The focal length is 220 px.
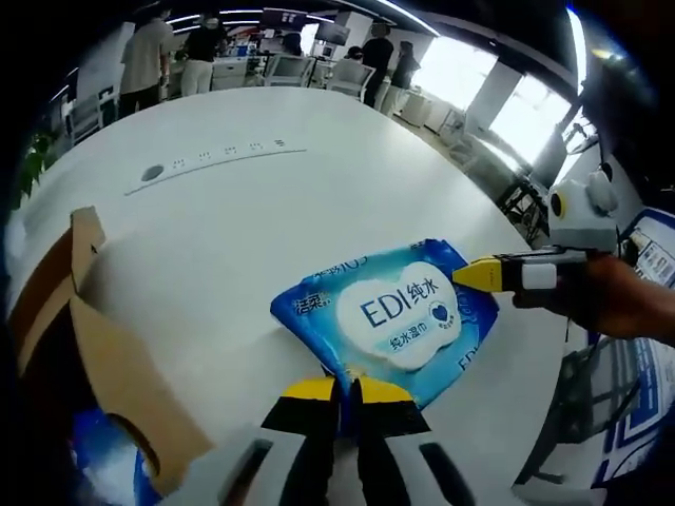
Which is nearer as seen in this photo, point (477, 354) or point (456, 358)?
point (456, 358)

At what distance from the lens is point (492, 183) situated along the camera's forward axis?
58.24 inches

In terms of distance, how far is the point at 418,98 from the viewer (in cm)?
276.1

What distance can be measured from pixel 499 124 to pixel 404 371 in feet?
14.103

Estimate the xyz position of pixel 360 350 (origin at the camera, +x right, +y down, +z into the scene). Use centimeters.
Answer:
(0.7, 4.2, 11.6)

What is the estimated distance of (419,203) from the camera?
0.324 m

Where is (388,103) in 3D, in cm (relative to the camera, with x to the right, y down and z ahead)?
(57.7, -240.5, 243.1)

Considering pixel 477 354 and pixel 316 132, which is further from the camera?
pixel 316 132

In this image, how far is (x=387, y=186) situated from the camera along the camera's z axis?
0.321 meters

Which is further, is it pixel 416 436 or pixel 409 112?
pixel 409 112

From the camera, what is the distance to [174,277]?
150 millimetres

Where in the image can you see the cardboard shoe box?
(90, 364)

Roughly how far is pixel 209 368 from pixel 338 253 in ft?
0.510

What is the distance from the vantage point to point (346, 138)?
1.287 ft

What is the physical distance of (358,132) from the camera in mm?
436

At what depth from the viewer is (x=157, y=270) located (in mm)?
146

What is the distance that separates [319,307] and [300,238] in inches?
4.32

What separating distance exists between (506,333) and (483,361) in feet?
0.238

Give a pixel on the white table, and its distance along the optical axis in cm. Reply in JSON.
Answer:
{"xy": [244, 221], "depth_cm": 20.4}
